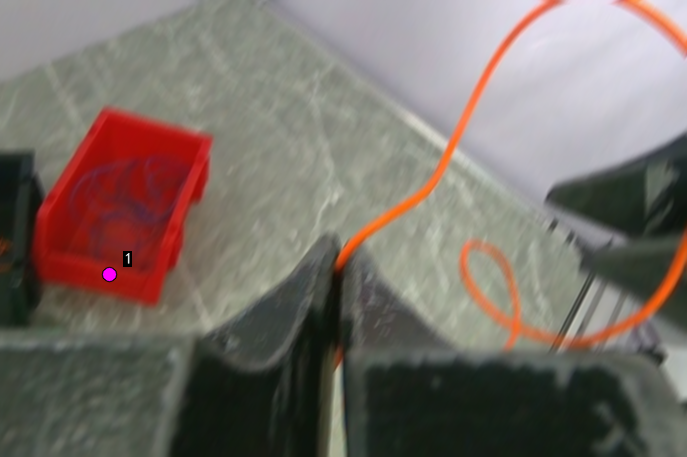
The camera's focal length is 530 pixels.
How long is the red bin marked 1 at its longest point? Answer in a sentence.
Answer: At its longest, the red bin marked 1 measures roughly 184 millimetres.
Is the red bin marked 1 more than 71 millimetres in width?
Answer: yes
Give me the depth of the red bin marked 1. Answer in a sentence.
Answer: The estimated depth of the red bin marked 1 from the camera is 498 millimetres.
